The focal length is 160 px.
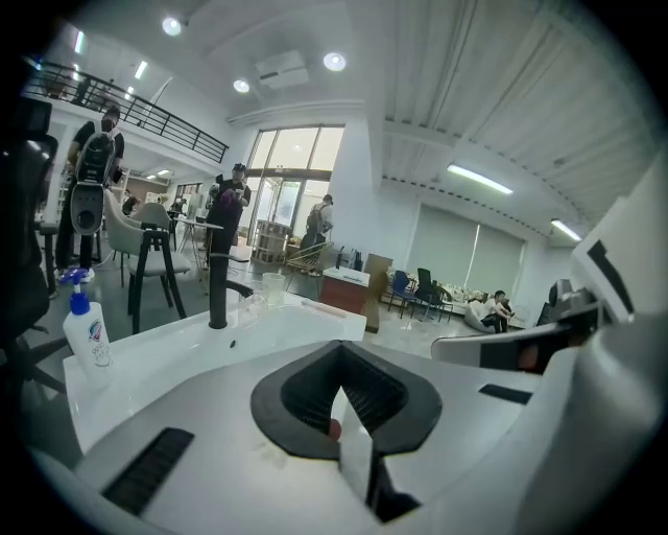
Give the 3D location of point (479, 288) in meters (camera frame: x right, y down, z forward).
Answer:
(3.805, 0.607, 3.353)

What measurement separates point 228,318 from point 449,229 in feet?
14.644

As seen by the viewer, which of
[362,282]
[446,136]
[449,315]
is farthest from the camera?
[449,315]

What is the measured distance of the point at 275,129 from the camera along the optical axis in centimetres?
434.2

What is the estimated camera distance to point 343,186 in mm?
3797

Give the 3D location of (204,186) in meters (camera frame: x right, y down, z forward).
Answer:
(-4.629, -2.776, 4.166)

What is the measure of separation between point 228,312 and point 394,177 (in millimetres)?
4087

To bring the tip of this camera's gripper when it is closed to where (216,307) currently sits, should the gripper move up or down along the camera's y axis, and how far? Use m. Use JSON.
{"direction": "down", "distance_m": 0.041}

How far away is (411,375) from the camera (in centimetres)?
6.1

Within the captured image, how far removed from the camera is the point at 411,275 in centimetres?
345.0

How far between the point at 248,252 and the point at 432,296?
430.2 centimetres

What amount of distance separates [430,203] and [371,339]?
3.456 metres

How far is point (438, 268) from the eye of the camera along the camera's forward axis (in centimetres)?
354.2

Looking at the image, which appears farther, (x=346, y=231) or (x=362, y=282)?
(x=346, y=231)

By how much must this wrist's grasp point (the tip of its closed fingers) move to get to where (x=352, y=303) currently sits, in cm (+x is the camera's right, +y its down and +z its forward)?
(11.9, 26.2, 119.8)

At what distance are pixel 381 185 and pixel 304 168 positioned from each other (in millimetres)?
2406

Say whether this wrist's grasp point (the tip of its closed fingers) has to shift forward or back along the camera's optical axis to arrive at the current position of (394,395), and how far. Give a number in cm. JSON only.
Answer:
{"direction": "back", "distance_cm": 5.2}

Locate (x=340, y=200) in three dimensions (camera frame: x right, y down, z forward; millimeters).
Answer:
(90, -1689, 3841)

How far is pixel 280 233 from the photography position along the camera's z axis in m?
3.235

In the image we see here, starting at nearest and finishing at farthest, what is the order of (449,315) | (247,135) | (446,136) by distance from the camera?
(446,136) → (449,315) → (247,135)

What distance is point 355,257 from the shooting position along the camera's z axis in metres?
3.813

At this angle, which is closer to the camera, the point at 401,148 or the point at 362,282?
the point at 362,282

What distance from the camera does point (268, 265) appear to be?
2.951m

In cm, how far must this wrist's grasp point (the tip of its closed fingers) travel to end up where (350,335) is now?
37.2

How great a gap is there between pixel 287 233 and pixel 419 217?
316.9 centimetres

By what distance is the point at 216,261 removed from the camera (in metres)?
0.286

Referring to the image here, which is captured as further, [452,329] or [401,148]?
[452,329]
